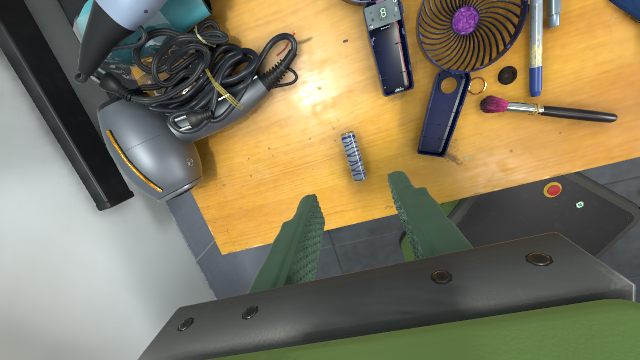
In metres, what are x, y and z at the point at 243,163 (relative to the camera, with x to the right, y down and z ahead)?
(-0.109, -0.023, 0.373)

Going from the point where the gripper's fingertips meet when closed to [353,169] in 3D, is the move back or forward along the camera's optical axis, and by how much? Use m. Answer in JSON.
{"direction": "forward", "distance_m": 0.157}

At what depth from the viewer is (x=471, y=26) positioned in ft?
0.948

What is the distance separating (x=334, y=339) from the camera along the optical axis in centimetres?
5.7

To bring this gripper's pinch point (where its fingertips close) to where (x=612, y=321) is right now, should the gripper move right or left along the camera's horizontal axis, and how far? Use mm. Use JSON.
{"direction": "right", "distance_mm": 22}

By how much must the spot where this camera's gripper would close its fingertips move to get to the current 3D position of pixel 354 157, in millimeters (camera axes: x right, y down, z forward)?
(20, -42, 151)

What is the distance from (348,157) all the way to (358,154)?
0.044 ft

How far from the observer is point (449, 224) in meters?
0.098

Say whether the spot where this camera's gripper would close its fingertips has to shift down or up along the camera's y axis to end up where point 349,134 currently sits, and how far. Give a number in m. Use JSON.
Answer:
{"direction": "up", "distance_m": 0.070}

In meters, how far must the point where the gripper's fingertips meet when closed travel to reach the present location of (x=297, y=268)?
0.081

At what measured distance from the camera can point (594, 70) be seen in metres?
0.293

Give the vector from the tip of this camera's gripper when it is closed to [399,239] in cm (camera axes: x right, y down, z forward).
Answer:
(31.0, 23.7, 91.9)

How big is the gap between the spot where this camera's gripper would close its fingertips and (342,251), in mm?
1102

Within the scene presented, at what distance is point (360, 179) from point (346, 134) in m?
0.062

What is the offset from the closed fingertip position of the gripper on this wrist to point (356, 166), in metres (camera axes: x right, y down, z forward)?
(0.023, -0.031, 0.154)

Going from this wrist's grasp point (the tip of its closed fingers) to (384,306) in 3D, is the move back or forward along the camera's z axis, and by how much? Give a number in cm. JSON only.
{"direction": "back", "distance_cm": 12.5}

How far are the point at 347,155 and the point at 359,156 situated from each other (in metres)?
0.015

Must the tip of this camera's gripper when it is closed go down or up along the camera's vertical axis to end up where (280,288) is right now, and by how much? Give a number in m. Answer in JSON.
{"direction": "down", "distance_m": 0.019}

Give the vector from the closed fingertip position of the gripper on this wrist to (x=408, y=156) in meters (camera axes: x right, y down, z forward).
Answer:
(0.092, -0.044, 0.161)

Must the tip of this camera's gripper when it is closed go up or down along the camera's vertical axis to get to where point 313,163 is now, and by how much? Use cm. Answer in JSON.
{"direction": "up", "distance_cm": 3.6}
